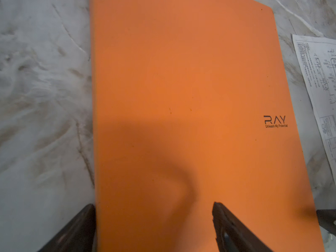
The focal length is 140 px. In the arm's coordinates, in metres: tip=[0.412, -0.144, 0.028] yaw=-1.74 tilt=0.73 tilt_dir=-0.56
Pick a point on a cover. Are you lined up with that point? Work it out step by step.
Cover: pixel (175, 98)
Where the gripper would land if lowered straight down: (150, 210)
Gap right in the image: about 0.019 m
Gap up in the image: about 0.080 m
Image right, in the arm's axes = (cos(yaw), sin(yaw)) = (cos(-1.74), sin(-1.74)) = (-0.168, -0.986)
Image up, in the arm's axes = (-sin(yaw), cos(yaw)) = (0.986, -0.168)
Move = gap right * image right + gap up * image up = 0.019 * (-0.168, -0.986) + 0.080 * (0.986, -0.168) = (0.076, -0.032) m
Target = tip + move = (0.412, -0.144) + (0.076, -0.032) = (0.488, -0.176) m
Length of the move = sqrt(0.076^2 + (-0.032)^2) = 0.082 m
Lined up (within 0.02 m)? 0.082 >= 0.02, so no
